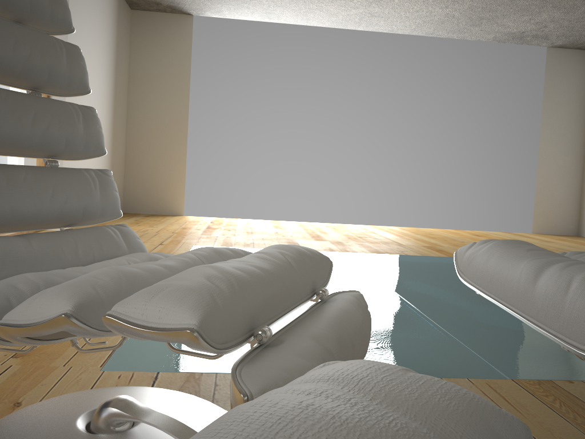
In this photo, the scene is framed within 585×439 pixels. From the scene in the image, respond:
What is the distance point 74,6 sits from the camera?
4.15m

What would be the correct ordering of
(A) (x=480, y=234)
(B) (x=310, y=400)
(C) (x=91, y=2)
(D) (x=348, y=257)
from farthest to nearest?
(A) (x=480, y=234)
(C) (x=91, y=2)
(D) (x=348, y=257)
(B) (x=310, y=400)

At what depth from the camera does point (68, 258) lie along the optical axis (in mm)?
952

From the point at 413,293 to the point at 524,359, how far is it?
901 mm

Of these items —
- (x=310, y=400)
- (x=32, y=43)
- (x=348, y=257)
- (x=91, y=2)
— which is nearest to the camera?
(x=310, y=400)

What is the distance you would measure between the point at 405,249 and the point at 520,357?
2620 millimetres

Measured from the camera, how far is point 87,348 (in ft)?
4.80

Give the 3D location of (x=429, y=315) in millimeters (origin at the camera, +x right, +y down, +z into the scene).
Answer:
(563, 455, 2076)

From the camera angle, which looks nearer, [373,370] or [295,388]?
[295,388]

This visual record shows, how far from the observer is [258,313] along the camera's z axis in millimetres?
690

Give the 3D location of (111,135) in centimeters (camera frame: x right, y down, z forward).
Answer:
(-197, -74, 549)

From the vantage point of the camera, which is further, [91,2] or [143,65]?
[143,65]

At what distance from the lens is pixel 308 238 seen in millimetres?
4639

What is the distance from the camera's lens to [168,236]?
416cm

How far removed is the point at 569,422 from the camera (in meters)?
1.17

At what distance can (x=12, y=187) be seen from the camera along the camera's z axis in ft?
3.01

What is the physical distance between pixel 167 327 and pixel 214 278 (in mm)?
105

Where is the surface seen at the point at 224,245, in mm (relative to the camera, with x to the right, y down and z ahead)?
(-513, 310, 3808)

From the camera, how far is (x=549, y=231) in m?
6.74

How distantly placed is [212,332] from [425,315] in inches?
65.5

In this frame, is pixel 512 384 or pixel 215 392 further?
pixel 512 384

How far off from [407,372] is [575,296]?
16.5 inches

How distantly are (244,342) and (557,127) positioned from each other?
7.11m
